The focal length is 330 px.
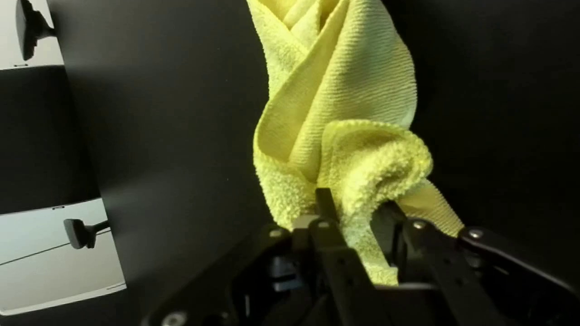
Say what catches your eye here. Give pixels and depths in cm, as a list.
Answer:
- yellow-green cloth (362, 81): 16.8 cm

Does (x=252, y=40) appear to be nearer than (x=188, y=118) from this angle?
Yes

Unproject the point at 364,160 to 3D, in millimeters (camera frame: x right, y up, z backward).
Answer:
(34, 2, -156)

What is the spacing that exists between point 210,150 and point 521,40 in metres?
0.32

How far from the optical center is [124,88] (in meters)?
0.58

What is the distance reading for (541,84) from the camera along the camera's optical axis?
0.15 meters

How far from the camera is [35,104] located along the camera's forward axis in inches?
35.12

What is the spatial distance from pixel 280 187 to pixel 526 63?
5.05 inches

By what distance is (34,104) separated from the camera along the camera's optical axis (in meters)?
0.89

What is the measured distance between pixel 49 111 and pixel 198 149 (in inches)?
29.17

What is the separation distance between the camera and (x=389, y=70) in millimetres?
170

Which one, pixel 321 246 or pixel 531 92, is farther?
pixel 531 92

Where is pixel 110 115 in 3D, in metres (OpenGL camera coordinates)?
(-0.371, 0.102, -0.684)

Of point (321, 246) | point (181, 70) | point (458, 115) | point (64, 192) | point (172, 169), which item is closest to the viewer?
point (321, 246)

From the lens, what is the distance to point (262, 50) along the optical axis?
0.29m

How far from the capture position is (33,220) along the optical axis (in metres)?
1.51

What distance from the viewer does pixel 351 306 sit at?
7.8 centimetres

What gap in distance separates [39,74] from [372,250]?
1.05 m
